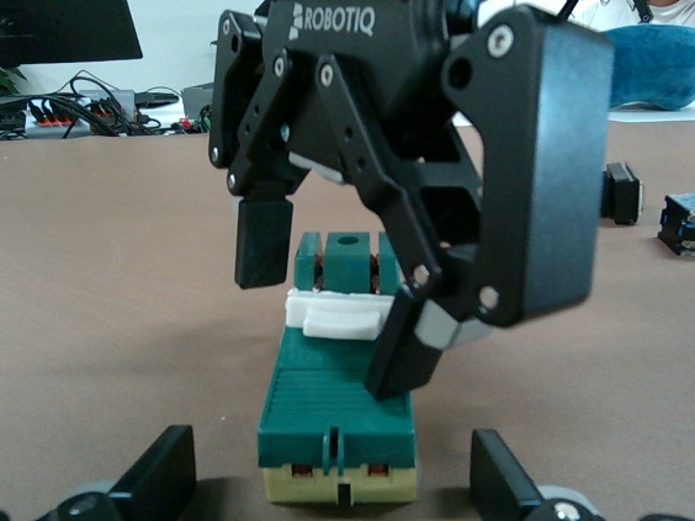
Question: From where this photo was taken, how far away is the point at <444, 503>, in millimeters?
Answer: 135 millimetres

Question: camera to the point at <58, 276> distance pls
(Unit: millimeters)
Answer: 287 millimetres

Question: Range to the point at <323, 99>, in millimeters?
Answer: 126 millimetres

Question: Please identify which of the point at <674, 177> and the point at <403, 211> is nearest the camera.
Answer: The point at <403, 211>

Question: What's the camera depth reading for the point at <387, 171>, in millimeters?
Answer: 115 millimetres

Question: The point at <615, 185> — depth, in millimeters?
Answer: 326 millimetres

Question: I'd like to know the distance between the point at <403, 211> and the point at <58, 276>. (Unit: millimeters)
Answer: 253 millimetres

